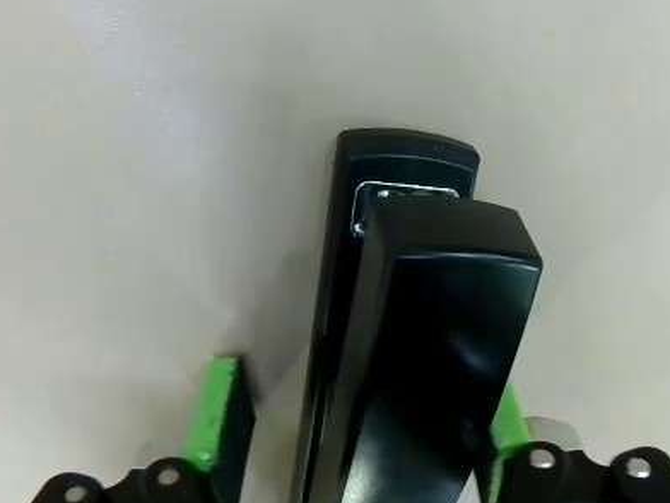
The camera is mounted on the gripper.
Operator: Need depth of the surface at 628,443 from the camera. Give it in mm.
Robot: 186 millimetres
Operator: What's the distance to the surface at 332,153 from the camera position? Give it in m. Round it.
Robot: 0.14 metres
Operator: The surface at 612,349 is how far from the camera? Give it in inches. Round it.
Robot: 7 inches
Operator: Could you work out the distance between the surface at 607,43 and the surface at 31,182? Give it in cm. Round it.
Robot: 15 centimetres
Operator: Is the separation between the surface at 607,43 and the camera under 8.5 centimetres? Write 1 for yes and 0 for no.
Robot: 0
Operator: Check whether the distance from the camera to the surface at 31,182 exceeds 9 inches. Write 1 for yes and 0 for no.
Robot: 0
